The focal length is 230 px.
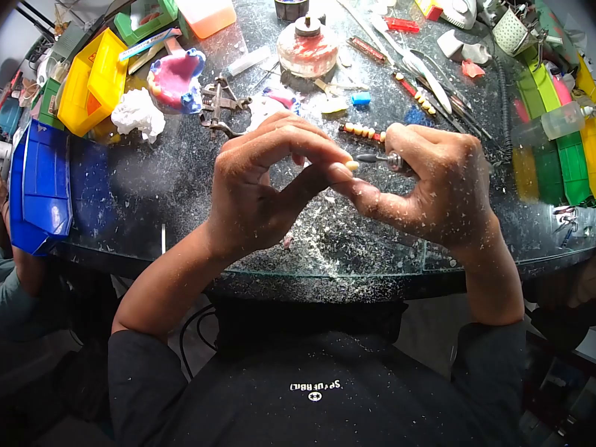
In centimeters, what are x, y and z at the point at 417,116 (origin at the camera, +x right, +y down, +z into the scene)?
(15.5, -13.8, 24.4)

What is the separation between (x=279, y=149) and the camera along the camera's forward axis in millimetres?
125

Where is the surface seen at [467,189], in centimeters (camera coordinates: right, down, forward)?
(11.0, -2.2, 11.8)

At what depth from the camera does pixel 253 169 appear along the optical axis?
129 mm

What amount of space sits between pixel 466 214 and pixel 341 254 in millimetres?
147

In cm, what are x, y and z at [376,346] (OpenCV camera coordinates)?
(10.5, 16.5, 26.3)

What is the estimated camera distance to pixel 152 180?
0.825 ft

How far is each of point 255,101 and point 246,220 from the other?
16.3 centimetres

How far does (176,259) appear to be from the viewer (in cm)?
18.3

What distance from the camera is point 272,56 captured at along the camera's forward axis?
0.249m

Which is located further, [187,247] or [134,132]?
[134,132]

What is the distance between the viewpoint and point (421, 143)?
122 mm

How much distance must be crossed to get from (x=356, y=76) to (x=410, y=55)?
0.313 feet

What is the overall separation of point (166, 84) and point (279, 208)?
140 mm

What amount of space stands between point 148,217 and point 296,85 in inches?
10.04

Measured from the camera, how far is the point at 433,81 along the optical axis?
0.731 ft

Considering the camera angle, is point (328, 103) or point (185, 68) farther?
point (328, 103)

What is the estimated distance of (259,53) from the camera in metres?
0.245

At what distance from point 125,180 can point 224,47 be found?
0.239 m

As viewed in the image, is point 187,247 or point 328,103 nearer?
point 187,247

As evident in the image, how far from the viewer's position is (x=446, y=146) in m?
0.116
